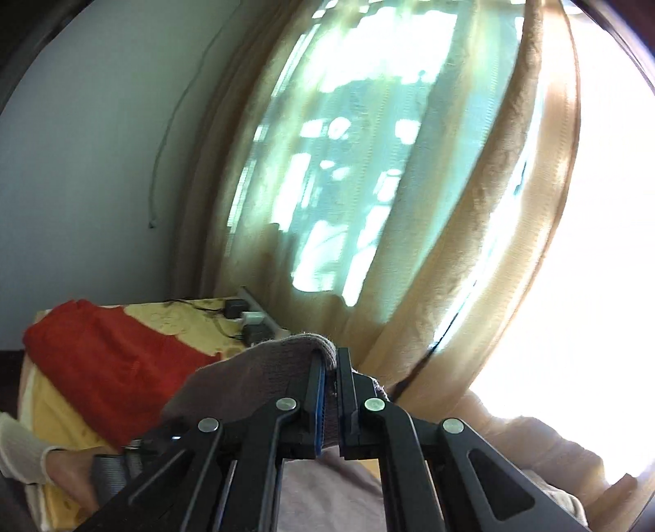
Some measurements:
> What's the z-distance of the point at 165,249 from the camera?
Around 103.4 cm.
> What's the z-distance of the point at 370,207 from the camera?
Around 50.0 cm.
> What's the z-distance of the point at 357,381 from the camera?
Around 8.5 cm.
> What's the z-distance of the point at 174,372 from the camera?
Around 33.8 cm.
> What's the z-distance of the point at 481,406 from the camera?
Around 33.9 cm.
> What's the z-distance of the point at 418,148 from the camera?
Around 35.6 cm.
